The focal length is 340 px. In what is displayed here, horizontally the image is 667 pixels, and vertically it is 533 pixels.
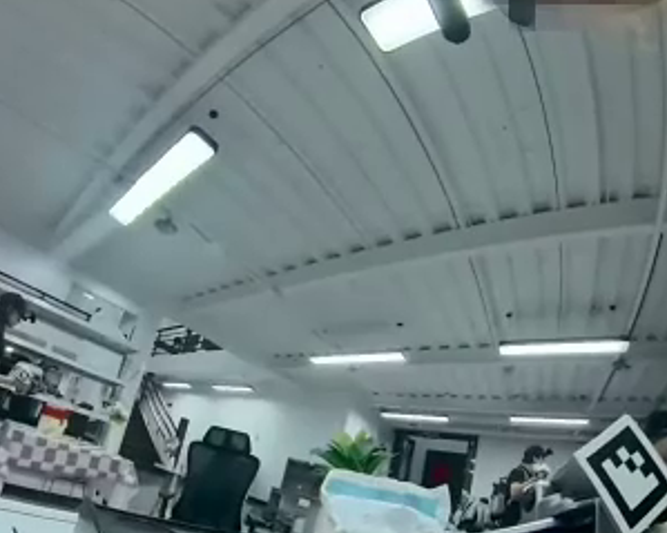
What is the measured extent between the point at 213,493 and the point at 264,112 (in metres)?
2.55

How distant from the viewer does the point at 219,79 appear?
197.4 centimetres

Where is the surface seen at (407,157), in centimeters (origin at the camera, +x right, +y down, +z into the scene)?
(49.3, -71.2, 241.3)

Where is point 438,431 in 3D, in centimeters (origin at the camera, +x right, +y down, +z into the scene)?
(208.3, 282.6, 597.9)

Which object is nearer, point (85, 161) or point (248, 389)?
point (85, 161)

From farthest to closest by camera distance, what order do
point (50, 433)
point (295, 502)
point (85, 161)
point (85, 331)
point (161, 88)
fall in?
point (295, 502), point (85, 331), point (85, 161), point (161, 88), point (50, 433)

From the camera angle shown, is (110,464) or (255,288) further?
(255,288)

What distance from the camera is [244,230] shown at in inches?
124.55

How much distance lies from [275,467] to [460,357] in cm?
307.8

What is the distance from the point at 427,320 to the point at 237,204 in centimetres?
249.2

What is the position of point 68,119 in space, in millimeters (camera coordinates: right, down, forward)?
(-1798, -1269, 2046)

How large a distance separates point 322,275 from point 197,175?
57.53 inches

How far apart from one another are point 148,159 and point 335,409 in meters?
4.42

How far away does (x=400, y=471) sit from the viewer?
19.008 ft

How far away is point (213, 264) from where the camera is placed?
363.1 centimetres

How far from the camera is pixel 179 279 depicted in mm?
3972

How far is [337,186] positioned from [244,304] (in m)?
2.29

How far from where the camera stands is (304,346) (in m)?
4.98

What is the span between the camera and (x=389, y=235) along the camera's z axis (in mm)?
3059

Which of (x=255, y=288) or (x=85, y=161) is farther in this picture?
(x=255, y=288)

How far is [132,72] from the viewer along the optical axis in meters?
1.86

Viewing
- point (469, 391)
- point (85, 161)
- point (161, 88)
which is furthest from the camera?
point (469, 391)

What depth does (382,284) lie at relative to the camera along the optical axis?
11.974 ft
